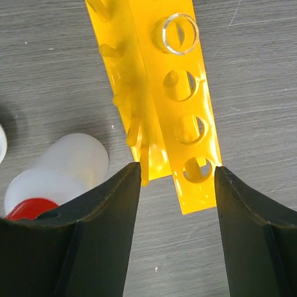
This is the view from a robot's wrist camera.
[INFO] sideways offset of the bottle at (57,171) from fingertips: Left 0.08 m
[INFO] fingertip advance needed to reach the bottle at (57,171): 0.01 m
